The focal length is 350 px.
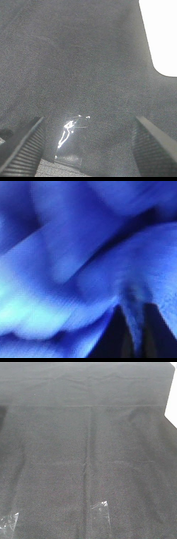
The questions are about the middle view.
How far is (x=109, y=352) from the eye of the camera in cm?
8.8

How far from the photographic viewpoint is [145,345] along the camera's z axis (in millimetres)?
92

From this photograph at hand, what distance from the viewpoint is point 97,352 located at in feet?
0.29

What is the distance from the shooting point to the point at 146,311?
0.360 feet

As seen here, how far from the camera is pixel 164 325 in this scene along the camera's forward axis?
100 millimetres

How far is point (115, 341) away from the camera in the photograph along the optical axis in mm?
93
